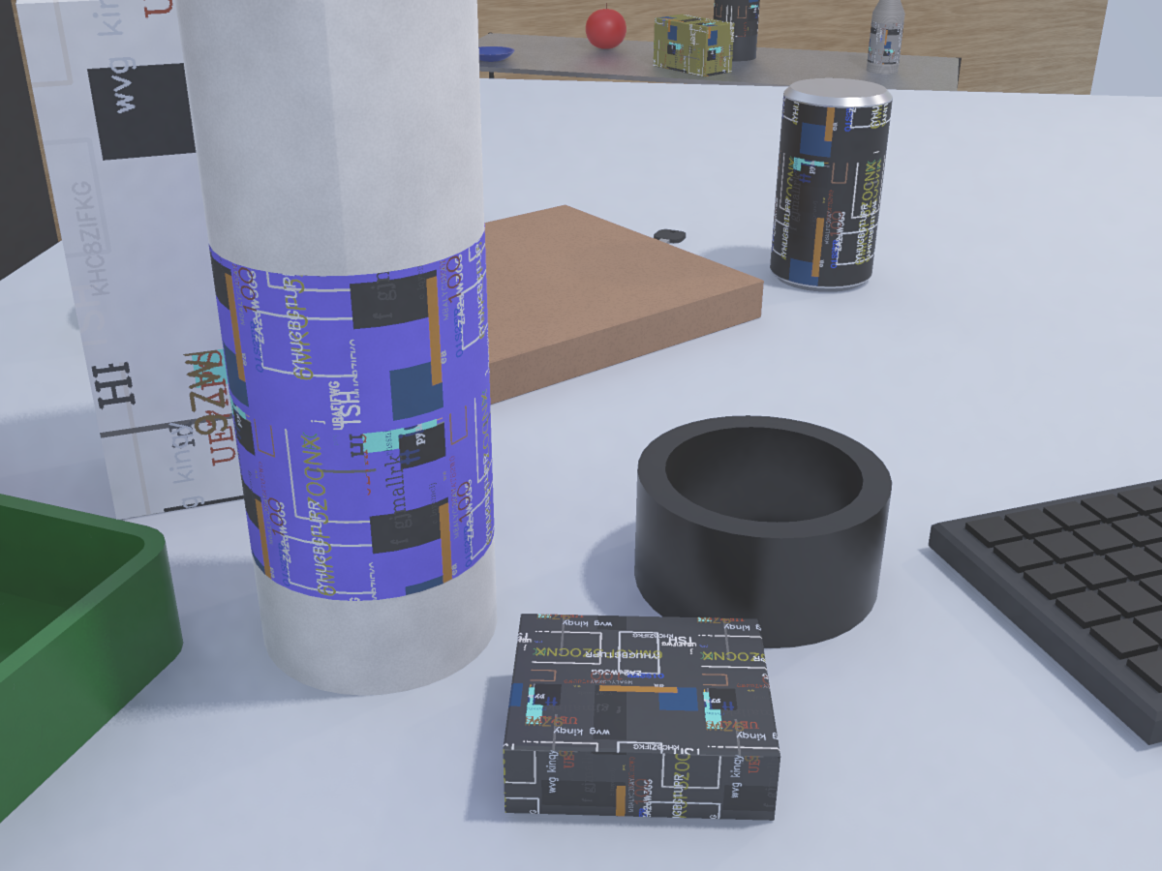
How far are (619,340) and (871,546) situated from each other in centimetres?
25.7

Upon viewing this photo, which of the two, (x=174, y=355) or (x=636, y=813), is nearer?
(x=636, y=813)

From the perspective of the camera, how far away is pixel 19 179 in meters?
1.450

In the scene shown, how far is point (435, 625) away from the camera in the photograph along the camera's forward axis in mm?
431

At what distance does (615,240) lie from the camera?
803 millimetres

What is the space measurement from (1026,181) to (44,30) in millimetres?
804

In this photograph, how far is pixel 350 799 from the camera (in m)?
0.389

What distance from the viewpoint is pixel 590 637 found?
1.378 ft

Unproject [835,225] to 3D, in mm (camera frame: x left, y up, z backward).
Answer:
(-157, 129, -766)

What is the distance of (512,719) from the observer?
1.255ft

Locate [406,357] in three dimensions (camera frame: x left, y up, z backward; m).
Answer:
(0.054, 0.024, -0.381)

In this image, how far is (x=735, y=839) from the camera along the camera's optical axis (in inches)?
14.77

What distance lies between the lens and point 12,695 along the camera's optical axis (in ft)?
1.232

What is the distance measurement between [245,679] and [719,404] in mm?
297

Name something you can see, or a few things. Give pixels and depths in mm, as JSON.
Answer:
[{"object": "box", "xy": [640, 718], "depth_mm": 383}, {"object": "key", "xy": [670, 236], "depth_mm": 878}]

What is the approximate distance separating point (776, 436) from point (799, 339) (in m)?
0.219

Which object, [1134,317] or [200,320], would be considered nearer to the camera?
[200,320]

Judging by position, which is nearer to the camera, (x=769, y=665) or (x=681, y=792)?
(x=681, y=792)
